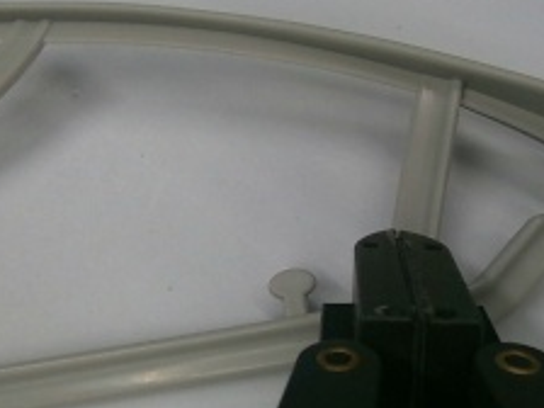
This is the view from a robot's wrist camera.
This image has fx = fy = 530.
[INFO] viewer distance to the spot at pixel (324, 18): 0.162 metres
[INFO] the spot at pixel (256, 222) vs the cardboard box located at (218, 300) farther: Not in frame
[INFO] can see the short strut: Yes
